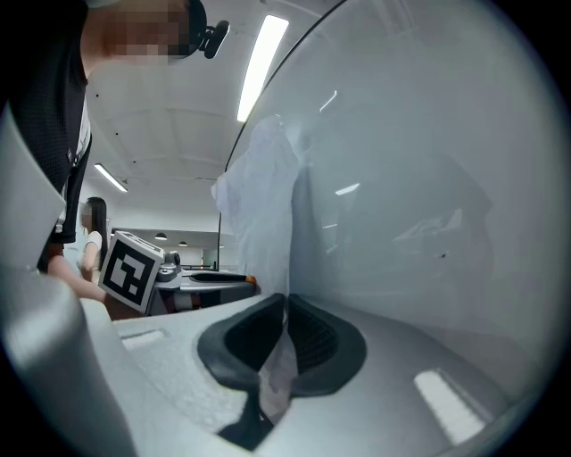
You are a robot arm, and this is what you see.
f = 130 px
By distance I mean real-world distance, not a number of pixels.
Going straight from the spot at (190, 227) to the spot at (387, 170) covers 487.5 cm.
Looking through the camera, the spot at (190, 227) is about 380.0 cm away.
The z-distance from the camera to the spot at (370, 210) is 7.2 cm.
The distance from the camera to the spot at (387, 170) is 6.2 cm.
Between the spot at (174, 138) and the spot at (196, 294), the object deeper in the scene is the spot at (174, 138).
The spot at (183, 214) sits 372.7 cm from the camera.
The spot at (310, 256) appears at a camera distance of 11.2 cm.
